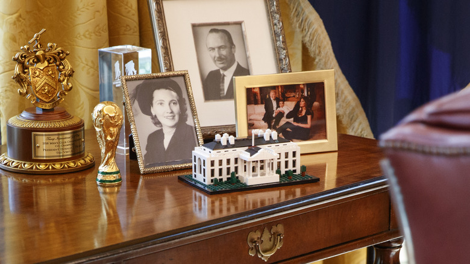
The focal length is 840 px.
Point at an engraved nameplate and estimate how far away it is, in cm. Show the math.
Pixel: (58, 144)
Endpoints: (32, 147), (84, 141)
Apparent span = √((84 − 32)² + (147 − 141)²) = 52 px
Physical span ≈ 9.2 cm
Distance from the camera = focal length × physical span ÷ apparent span = 840 × 9.2 ÷ 52 = 148.6 cm
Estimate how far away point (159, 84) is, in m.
1.56
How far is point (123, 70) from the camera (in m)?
1.63
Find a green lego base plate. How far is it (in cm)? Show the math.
Pixel: (244, 187)
Endpoints: (178, 178), (319, 181)
Apparent span = √((319 − 178)² + (181 − 178)²) = 141 px
Physical span ≈ 24.0 cm
Distance from the camera = focal length × physical span ÷ apparent span = 840 × 24.0 ÷ 141 = 143.0 cm
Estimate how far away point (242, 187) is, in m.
1.41
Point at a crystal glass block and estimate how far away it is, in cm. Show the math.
Pixel: (112, 75)
Endpoints: (117, 151), (123, 45)
Apparent span = √((123 − 117)² + (151 − 45)²) = 106 px
Physical span ≈ 20.9 cm
Distance from the camera = focal length × physical span ÷ apparent span = 840 × 20.9 ÷ 106 = 165.6 cm
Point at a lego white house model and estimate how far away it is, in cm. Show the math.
Pixel: (245, 158)
Endpoints: (192, 163), (299, 154)
Apparent span = √((299 − 192)² + (163 − 154)²) = 107 px
Physical span ≈ 18.5 cm
Distance from the camera = focal length × physical span ÷ apparent span = 840 × 18.5 ÷ 107 = 145.2 cm
